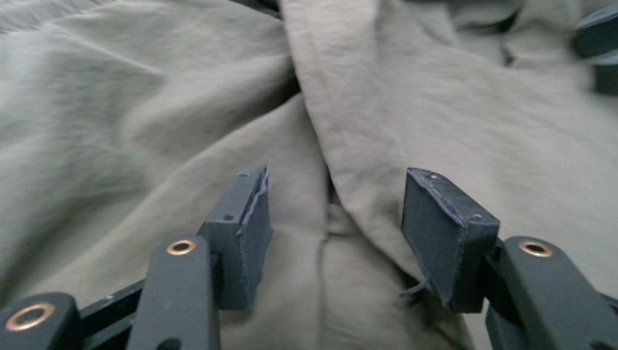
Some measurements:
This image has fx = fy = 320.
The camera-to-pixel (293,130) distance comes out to 156 mm.
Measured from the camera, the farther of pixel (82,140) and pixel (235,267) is pixel (82,140).
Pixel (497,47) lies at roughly 219 mm from the camera.
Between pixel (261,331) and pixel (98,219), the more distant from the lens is pixel (98,219).
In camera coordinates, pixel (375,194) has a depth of 128 mm.
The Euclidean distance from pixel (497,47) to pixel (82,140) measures 257 mm.
